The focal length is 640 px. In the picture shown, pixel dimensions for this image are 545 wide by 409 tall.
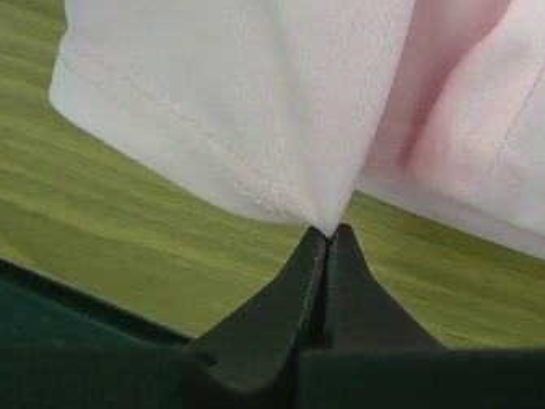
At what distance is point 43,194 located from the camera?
0.729 feet

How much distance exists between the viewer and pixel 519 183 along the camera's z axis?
14.3 cm

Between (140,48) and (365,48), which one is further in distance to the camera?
(140,48)

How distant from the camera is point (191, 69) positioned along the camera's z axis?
152mm

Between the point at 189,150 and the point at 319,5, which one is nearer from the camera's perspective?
the point at 319,5

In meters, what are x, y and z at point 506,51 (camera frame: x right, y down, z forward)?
(0.053, -0.035, 0.138)

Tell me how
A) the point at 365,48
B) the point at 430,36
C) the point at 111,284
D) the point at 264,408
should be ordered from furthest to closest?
the point at 111,284 → the point at 430,36 → the point at 365,48 → the point at 264,408

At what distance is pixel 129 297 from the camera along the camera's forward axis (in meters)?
0.225

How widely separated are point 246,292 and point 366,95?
3.73 inches

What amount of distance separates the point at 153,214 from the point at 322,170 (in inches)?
3.35

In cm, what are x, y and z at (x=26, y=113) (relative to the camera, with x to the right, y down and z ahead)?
(-7.7, -2.9, 21.2)

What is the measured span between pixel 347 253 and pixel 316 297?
0.025 m

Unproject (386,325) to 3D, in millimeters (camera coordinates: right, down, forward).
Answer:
(16, 17, 89)

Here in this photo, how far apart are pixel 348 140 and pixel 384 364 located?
102mm

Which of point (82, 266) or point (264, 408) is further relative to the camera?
point (82, 266)

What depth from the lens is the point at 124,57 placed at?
16.3cm

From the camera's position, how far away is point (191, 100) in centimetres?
15.5

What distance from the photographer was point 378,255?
0.602 feet

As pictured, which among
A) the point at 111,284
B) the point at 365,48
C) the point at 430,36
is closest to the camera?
the point at 365,48

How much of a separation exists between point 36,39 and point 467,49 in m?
0.129

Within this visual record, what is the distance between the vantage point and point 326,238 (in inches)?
5.37

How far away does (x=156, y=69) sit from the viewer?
0.158m

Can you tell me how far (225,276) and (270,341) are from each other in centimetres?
12.2
